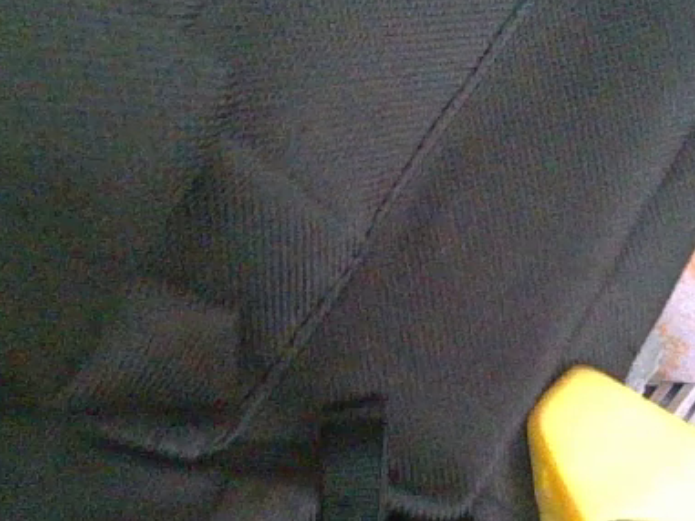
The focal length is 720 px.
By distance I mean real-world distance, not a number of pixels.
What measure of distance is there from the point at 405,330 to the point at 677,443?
50 mm

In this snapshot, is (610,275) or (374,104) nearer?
(374,104)

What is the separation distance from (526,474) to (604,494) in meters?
0.02

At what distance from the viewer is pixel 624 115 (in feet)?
0.39

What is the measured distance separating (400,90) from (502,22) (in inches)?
0.74

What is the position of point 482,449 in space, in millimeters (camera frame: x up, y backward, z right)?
(-32, -120, 23)

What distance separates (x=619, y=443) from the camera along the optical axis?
11.8 centimetres

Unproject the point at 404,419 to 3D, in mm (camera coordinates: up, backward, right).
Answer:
(-27, -118, 9)

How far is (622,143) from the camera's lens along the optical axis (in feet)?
0.39

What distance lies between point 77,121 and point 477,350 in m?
0.07

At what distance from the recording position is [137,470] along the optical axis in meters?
0.11

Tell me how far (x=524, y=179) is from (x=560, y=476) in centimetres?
5.0

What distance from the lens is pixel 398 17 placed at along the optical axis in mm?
101

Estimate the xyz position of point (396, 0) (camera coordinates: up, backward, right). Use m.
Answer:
(0.036, -0.100, 0.007)

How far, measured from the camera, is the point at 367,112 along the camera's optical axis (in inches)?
4.11

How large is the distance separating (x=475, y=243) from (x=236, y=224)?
4.1cm

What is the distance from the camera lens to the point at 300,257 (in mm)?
103

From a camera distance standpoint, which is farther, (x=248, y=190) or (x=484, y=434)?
(x=484, y=434)

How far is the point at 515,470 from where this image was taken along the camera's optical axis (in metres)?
0.13

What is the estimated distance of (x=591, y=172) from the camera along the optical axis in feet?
0.39
